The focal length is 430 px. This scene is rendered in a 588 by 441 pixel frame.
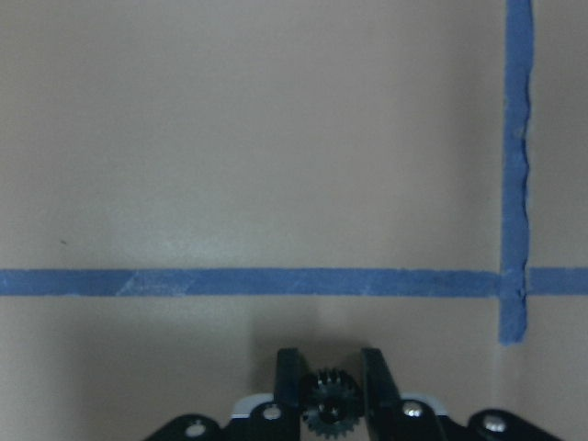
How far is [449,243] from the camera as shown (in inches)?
5.96

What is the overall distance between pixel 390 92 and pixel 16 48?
137 millimetres

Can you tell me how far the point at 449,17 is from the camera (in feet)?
0.485

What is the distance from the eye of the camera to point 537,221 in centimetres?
15.0

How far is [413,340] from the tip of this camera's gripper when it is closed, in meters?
0.034

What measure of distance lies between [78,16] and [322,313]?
139 millimetres

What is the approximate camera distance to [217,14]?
0.496ft

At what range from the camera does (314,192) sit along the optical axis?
153mm

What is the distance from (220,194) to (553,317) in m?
0.127

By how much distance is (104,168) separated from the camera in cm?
15.6

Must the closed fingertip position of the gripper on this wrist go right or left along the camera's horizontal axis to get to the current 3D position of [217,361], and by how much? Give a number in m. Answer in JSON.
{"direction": "left", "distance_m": 0.042}

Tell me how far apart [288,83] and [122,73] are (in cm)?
6.0

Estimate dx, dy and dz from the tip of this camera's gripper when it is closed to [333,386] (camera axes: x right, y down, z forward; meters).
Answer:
(0.000, -0.003, -0.018)

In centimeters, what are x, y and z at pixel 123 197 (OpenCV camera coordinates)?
(-6.3, -0.9, 15.6)

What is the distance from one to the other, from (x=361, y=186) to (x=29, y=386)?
145 mm

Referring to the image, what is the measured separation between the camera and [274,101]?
0.498ft

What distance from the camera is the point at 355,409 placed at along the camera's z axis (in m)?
0.142

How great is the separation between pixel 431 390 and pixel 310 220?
7.5cm

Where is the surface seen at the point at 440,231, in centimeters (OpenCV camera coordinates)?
(5.1, 0.3, 15.1)

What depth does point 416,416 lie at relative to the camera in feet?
0.362

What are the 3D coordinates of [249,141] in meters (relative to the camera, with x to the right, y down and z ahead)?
(-0.017, -0.029, 0.153)
